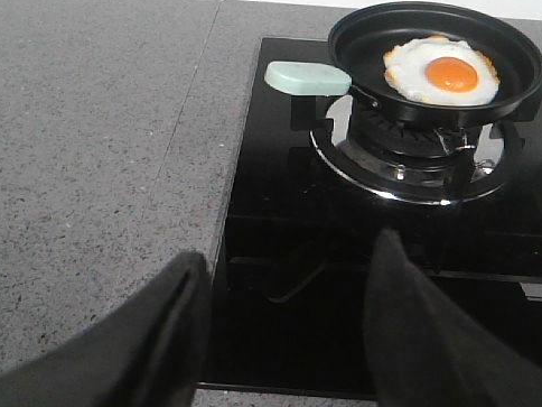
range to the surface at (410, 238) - 39 centimeters
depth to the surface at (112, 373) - 7 centimeters
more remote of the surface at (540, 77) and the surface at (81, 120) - The surface at (81, 120)
